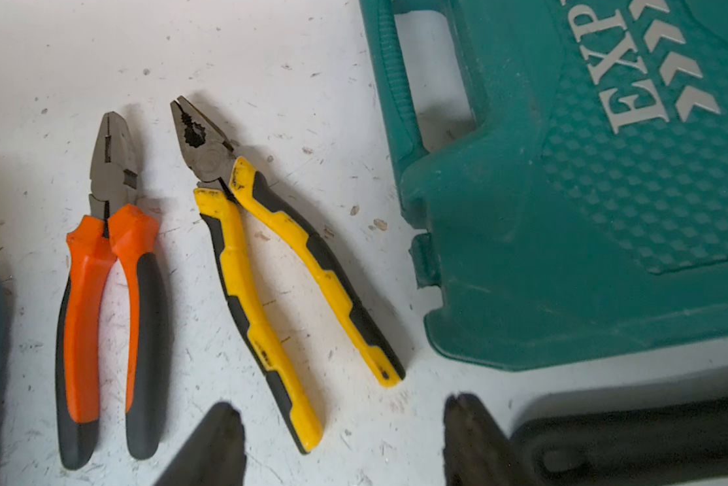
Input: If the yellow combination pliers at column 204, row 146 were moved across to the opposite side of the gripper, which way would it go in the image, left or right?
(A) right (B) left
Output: A
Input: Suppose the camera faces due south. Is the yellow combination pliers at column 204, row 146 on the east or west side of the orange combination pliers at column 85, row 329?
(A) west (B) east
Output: A
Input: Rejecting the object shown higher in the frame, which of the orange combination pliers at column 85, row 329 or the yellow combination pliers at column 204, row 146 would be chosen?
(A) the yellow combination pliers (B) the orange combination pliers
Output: B
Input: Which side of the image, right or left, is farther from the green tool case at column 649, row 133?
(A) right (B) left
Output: B
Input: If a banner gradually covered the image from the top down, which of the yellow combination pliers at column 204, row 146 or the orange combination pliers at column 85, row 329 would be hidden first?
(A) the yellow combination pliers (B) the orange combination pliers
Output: A
